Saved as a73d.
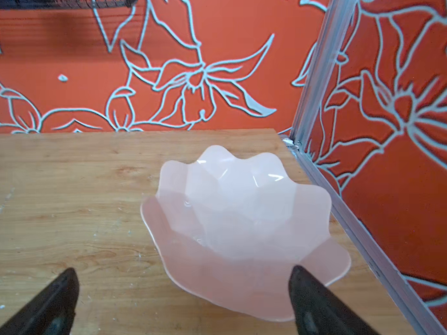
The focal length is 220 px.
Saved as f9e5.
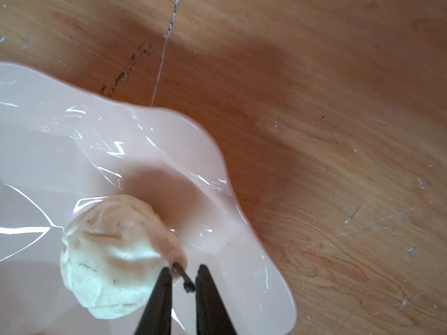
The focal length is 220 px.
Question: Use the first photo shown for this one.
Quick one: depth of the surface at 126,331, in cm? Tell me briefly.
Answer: That's 23.1 cm.

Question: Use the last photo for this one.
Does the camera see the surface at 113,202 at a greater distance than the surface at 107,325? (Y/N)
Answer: N.

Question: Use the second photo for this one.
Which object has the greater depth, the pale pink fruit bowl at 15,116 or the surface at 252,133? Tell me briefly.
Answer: Farther: the surface at 252,133

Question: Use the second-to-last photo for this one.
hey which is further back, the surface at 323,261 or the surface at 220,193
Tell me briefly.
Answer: The surface at 220,193, it's more distant.

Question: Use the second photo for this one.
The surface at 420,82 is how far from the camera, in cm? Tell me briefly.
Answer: 16.7 cm from the camera.

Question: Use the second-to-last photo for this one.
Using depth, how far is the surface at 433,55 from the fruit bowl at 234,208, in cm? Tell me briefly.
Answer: 32.6 cm

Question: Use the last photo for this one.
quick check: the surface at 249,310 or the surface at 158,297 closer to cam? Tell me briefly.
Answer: The surface at 158,297 is in front.

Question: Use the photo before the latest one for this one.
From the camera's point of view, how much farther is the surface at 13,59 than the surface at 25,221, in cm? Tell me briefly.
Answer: By about 8.6 cm.

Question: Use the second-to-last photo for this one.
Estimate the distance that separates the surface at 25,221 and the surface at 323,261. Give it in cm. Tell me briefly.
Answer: 42.1 cm

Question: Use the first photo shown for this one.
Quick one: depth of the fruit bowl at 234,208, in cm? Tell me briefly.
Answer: 38.3 cm.

